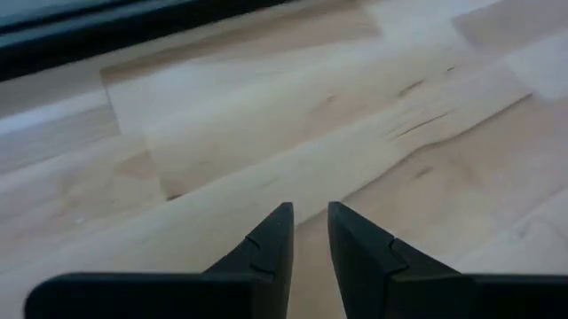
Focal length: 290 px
Could you work out the distance between point column 370, row 230 and point column 325, row 67 in inches? No need to be exact. Digits only.
5
Along the viewing direction, how far away is point column 181, row 97 in inches? No need to be exact. Digits only.
6
Point column 530, row 261 — depth in inches? No need to be exact. Digits only.
6
How far is point column 530, row 261 to point column 320, row 110 in inches? No need to be exact. Digits only.
5
Is distance camera to point column 370, row 230 smaller than 5.1 inches?
Yes.
What's the distance to point column 137, row 53 from the camera position in inches? No need to be exact. Digits only.
7
If you measured from the camera, would point column 325, row 67 or point column 497, row 25 be closer?
point column 325, row 67
